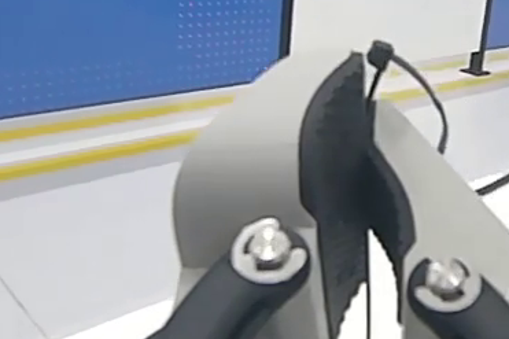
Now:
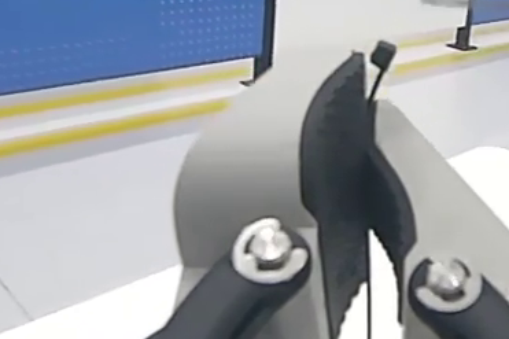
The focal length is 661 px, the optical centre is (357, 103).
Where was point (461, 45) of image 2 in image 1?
[475, 71]
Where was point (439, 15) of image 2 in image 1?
[453, 40]
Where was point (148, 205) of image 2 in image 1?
[164, 226]
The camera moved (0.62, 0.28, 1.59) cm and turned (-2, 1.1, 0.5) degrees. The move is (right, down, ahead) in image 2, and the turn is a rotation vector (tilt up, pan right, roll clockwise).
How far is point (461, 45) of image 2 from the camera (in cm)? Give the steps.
In image 1: (475, 71)
Lens distortion: small
Without the rotation = (475, 71) rotated by (2, -1.1, -0.5) degrees = (462, 47)
Shift in y = 47 - 45 = 2 px, too small to triangulate
Estimated depth ≈ 354.2 cm
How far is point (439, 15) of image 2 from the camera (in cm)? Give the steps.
In image 1: (453, 40)
Lens distortion: small
Without the rotation = (453, 40) rotated by (2, -1.1, -0.5) degrees = (440, 16)
Shift in x = 440 - 439 = 1 px, too small to triangulate
Estimated depth ≈ 335.6 cm
